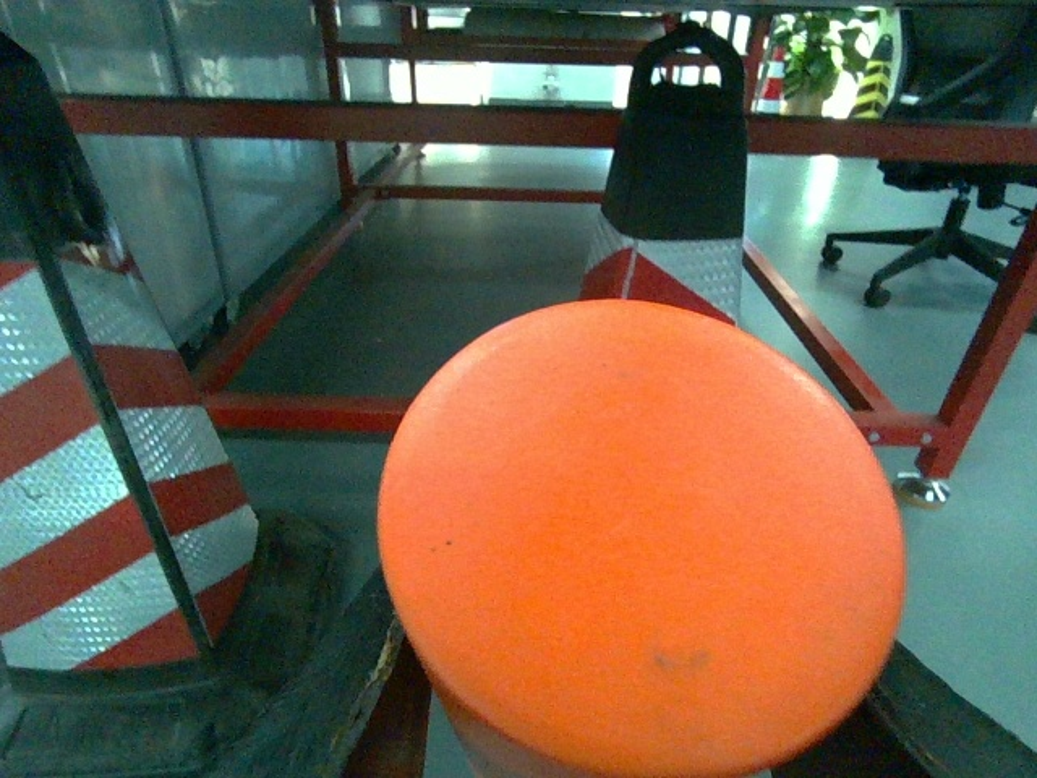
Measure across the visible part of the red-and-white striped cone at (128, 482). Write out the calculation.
Physical span: about 38.8 cm
Edge pixels: (128, 263), (128, 665)
Span in the image = 665 - 263 = 402 px
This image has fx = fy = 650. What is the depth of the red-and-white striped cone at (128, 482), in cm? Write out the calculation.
Depth = focal length * physical span / span in the image = 650 * 38.8 / 402 = 62.7 cm
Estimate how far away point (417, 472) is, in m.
0.063
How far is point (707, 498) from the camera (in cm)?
6.0
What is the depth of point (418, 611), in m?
0.059
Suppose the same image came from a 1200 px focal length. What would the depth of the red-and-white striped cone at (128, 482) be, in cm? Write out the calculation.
Depth = focal length * physical span / span in the image = 1200 * 38.8 / 402 = 115.8 cm
